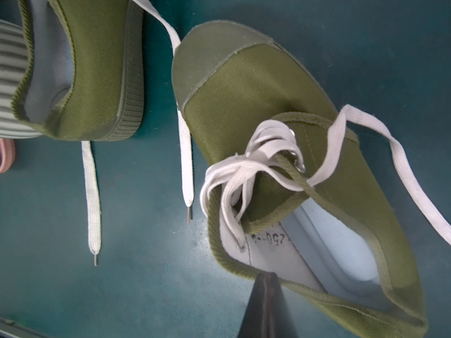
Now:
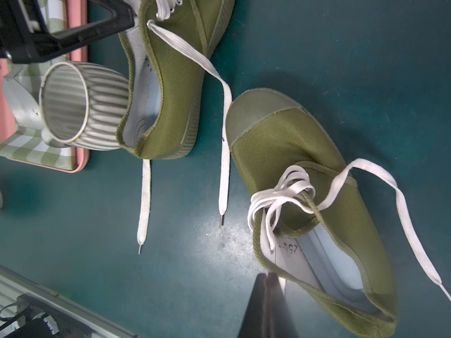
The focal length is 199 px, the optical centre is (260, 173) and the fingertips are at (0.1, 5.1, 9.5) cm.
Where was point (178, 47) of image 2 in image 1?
out of view
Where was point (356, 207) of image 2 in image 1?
[360, 171]
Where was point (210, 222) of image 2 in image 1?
[176, 216]
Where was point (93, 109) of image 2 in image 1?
out of view
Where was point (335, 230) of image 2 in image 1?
[339, 204]
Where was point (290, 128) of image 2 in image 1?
[259, 72]
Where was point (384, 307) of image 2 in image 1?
[409, 307]
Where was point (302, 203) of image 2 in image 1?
[280, 171]
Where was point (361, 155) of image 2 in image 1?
[353, 104]
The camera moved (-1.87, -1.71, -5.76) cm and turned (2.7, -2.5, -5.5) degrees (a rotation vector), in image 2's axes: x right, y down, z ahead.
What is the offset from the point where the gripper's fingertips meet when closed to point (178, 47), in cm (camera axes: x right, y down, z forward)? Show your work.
Match in image 1: out of view, so can't triangulate
Depth by eye ≈ 19.1 cm
Right of the camera ≈ -7.9 cm
Down from the camera ≈ -11.3 cm
From the fingertips = (right, down, depth) − fingertips = (-7.9, -11.3, 19.1) − (0.1, 5.1, 9.5) = (-8.0, -16.4, 9.6) cm
Between the fingers? no
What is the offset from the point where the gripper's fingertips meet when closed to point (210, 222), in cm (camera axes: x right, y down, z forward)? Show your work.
Match in image 1: (176, 216)
Lens distortion: small
With the camera's turn undone = (176, 216) rotated by (-2.7, 2.5, 5.5) degrees = (181, 217)
Shift in x = 181 − 210 = -29 px
Pixels from centre = 181 − 260 = -79 px
Depth = (focal length × move right − pixels from centre × move ahead) / shift = (199 × (-1.87) − (-79) × (-5.76)) / (-29) = (-372.13 − 455.04) / (-29) = -827.17 / (-29) = 28.5 cm
Right of the camera ≈ -7.2 cm
Down from the camera ≈ 6.4 cm
From the fingertips = (right, down, depth) − fingertips = (-7.2, 6.4, 28.5) − (0.1, 5.1, 9.5) = (-7.3, 1.3, 19.0) cm
Between the fingers? no
